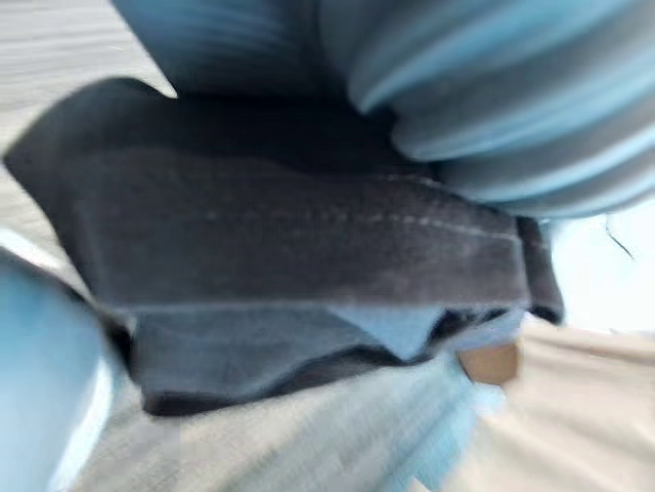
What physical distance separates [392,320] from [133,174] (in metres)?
0.070

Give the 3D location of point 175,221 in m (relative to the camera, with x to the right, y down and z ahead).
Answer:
(-0.035, -0.007, 0.068)

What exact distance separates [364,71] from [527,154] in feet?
0.130

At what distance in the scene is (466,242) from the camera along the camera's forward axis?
0.077 m

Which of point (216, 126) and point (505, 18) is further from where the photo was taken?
point (216, 126)

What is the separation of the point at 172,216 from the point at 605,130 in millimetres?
91

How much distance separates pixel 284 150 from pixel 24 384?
76 millimetres

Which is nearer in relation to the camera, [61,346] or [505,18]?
[505,18]

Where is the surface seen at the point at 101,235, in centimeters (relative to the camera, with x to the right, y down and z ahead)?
(-5.0, -0.4, 6.6)

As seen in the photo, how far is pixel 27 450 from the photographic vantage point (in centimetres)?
6.6

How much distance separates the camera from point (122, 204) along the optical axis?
0.220 ft

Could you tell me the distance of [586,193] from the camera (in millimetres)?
73

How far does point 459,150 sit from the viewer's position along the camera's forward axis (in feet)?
0.226

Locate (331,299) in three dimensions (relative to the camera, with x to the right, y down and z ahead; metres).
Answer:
(-0.001, 0.010, 0.067)

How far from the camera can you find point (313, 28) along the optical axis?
0.213ft

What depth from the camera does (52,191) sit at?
0.234 feet

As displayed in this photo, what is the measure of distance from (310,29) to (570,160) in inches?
2.41

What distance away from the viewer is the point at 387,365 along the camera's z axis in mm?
123

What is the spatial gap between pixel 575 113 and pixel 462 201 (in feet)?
0.090

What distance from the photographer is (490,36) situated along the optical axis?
5.3 cm
